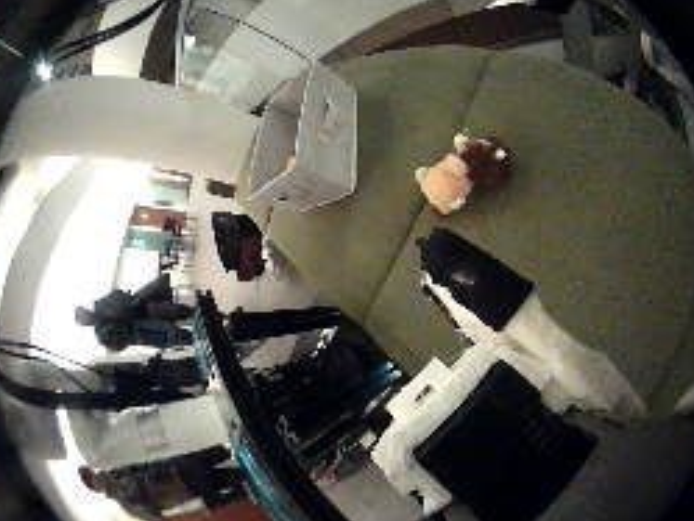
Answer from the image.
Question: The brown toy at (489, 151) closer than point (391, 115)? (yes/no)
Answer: yes

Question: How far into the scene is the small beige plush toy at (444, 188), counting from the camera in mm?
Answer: 282

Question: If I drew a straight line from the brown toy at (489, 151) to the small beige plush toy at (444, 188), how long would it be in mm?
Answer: 84

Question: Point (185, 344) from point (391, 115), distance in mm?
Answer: 2237

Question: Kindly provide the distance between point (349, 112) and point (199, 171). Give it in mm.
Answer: 1129

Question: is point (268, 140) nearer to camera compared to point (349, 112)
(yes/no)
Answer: no

